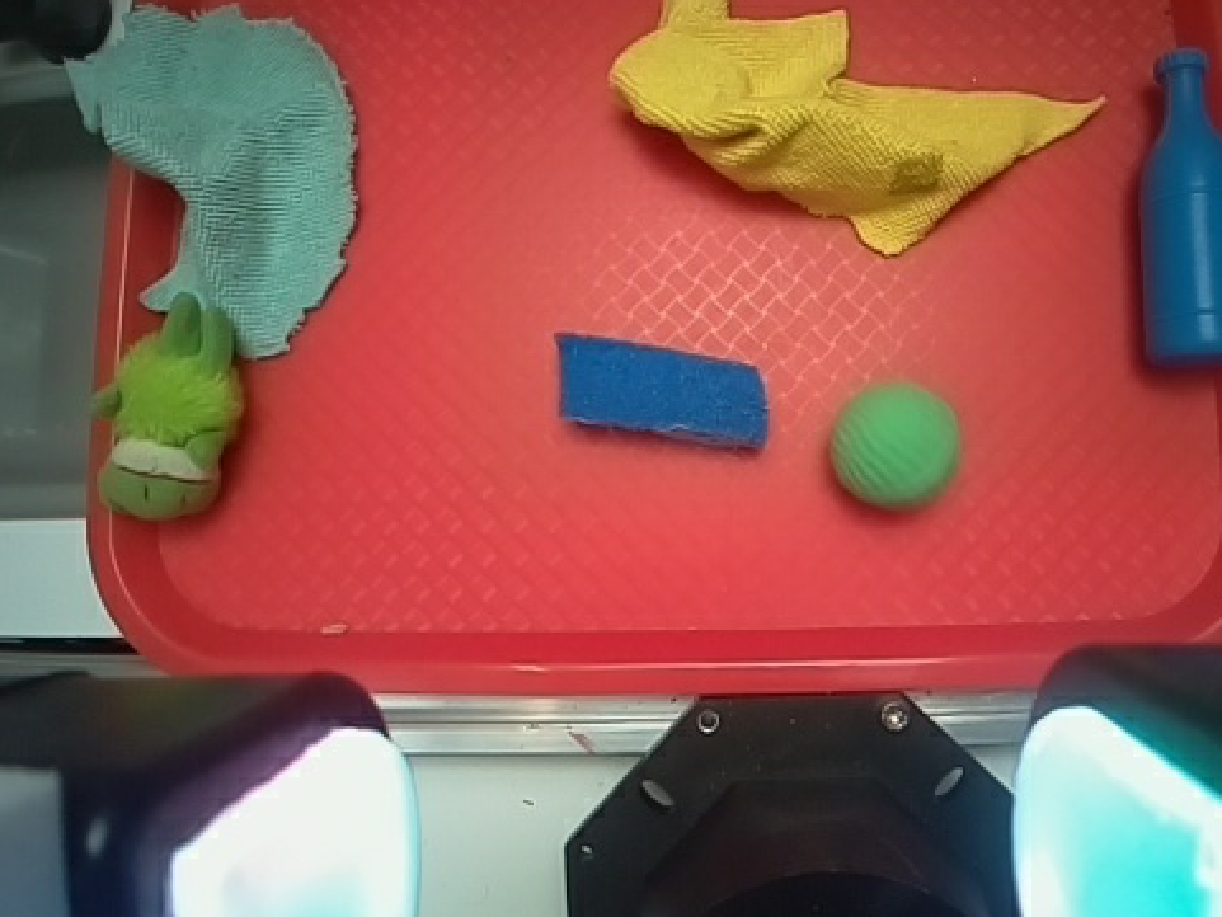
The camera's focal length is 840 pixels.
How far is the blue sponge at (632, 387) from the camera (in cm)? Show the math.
Real size ~ 7.2 cm
Edges: (559, 375), (769, 410)
Apparent size = sqrt((769 - 559)**2 + (410 - 375)**2) = 213 px
Depth = focal length * real size / apparent size = 840 * 7.2 / 213 = 28.4 cm
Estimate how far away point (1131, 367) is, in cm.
29.4
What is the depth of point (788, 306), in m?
0.30
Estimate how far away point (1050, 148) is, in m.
0.30
